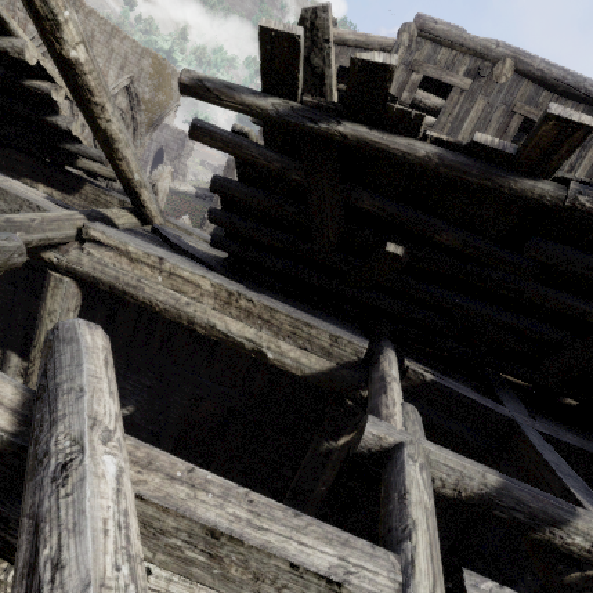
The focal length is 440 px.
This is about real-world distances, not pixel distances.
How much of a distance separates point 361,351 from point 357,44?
9.85m

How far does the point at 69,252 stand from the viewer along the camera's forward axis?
636cm

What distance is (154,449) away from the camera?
8.35 ft

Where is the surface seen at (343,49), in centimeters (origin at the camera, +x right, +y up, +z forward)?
(121, 646, 1277)

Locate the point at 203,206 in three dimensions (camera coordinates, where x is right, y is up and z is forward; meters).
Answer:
(-9.31, 8.63, 45.22)

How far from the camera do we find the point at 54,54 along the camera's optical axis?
4.95 m

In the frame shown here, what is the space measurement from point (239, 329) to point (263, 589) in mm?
4159

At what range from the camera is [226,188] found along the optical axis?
229 inches

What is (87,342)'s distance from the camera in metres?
2.77

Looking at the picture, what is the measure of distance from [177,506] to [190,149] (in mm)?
57088

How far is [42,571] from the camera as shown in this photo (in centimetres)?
131

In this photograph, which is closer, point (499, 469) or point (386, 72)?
point (386, 72)

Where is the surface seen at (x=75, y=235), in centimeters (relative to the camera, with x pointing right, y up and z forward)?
(-318, 83, 639)

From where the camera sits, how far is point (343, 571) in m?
2.23

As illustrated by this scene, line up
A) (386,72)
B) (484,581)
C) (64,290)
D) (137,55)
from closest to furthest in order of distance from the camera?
(484,581) → (386,72) → (64,290) → (137,55)

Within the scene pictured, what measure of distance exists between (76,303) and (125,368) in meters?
3.45

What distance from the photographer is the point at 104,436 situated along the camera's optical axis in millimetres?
1976

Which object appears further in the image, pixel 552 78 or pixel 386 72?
pixel 552 78

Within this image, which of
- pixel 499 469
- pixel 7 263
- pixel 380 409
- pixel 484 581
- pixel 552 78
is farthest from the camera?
pixel 552 78

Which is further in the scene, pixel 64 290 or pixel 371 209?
pixel 64 290

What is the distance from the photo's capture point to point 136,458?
243 cm

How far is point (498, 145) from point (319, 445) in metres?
4.51

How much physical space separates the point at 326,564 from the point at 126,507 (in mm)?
1188
